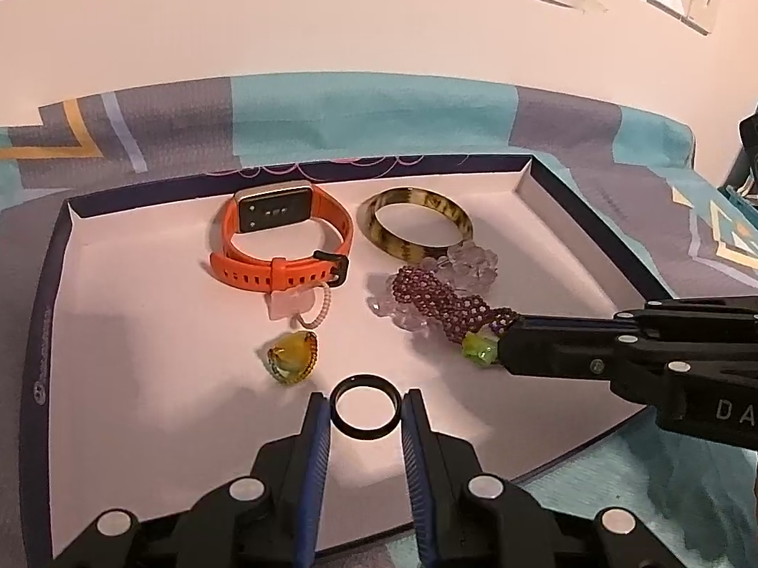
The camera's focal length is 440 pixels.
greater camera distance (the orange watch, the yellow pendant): the orange watch
